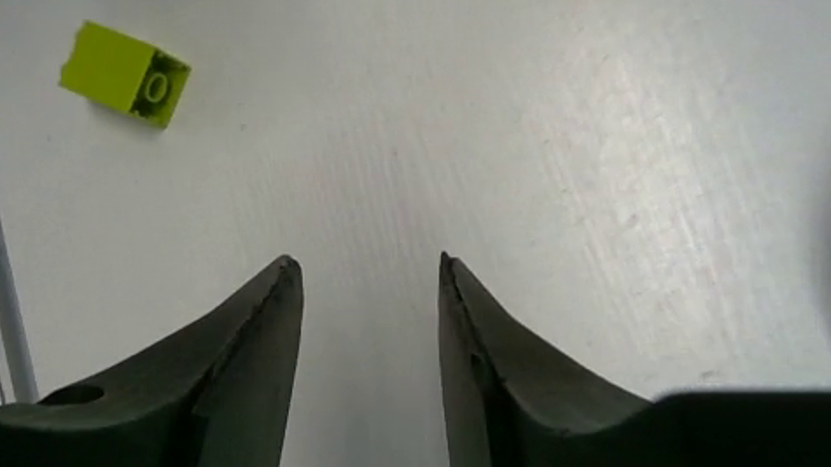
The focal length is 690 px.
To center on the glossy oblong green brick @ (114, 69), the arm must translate left.
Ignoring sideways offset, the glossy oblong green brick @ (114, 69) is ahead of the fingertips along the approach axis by 14.6 cm.
